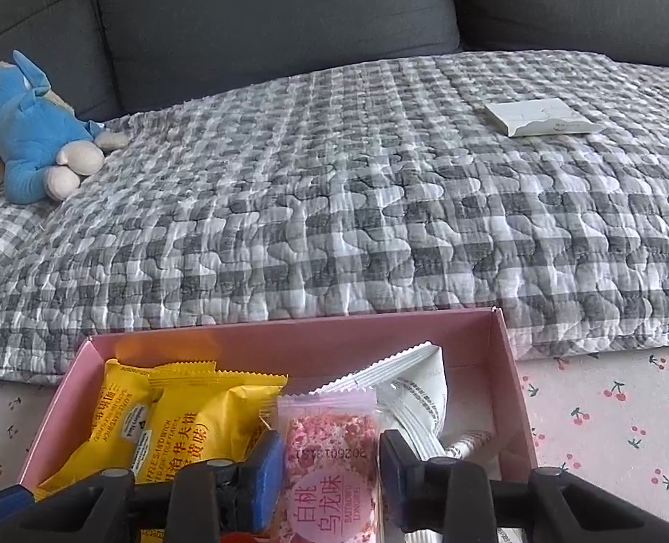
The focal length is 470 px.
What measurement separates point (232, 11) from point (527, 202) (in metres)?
0.572

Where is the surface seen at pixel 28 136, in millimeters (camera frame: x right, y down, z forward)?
(-415, -199, 542)

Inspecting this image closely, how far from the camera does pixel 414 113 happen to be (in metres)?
0.436

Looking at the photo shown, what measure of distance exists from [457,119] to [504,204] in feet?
0.495

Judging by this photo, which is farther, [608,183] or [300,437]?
[608,183]

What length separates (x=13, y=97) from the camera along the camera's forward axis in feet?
1.892

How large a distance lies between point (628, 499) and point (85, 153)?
2.047 ft

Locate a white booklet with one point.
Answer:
[538, 119]

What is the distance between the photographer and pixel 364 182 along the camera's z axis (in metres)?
0.323

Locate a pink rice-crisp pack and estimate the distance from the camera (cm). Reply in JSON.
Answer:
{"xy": [329, 510], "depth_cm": 11.8}

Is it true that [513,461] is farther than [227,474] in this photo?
Yes

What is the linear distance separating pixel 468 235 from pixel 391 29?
0.500 meters

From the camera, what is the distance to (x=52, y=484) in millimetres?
195

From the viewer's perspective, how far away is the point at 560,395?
24.3cm

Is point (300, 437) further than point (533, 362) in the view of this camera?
No

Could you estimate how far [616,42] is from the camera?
1.932 feet

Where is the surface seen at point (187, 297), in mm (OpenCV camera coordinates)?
(-96, 16, 305)

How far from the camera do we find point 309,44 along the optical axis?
65.2cm

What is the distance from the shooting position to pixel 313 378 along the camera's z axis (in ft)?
0.889
